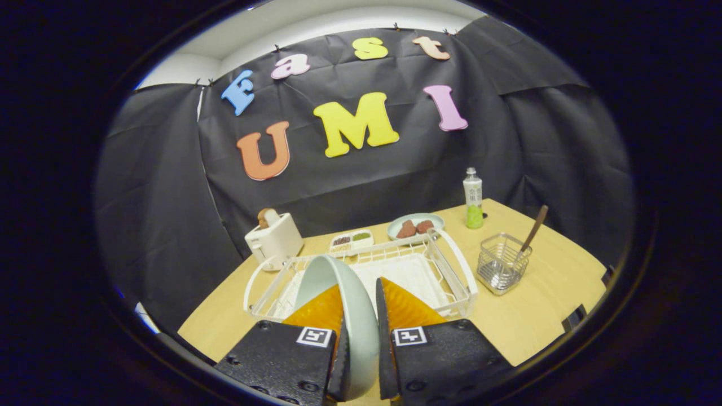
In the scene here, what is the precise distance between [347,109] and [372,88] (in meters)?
0.186

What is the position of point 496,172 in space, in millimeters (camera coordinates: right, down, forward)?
(710, -218, 788)

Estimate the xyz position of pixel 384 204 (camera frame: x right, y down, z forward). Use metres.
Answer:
(0.087, -0.014, 0.838)

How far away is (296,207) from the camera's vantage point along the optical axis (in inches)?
32.94

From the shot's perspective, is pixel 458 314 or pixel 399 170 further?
pixel 399 170

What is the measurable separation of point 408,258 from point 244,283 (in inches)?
22.01

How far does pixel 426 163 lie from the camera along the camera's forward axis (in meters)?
0.790

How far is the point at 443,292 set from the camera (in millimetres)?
308

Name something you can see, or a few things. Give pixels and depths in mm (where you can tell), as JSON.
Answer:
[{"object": "spoon", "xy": [535, 227]}, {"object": "dish rack", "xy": [452, 265]}, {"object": "basket", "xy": [501, 265], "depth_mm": 240}, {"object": "plate", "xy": [362, 323]}]

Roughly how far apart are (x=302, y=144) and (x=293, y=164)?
0.118m

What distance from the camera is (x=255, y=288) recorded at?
1.446 feet

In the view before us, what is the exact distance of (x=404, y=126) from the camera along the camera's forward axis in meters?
0.753

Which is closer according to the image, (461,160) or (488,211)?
(488,211)

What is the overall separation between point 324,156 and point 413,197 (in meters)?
0.469

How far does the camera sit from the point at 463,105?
27.63 inches

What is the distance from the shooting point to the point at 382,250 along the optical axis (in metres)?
0.540

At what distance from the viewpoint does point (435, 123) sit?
735 millimetres

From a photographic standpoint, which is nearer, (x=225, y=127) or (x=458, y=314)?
(x=458, y=314)
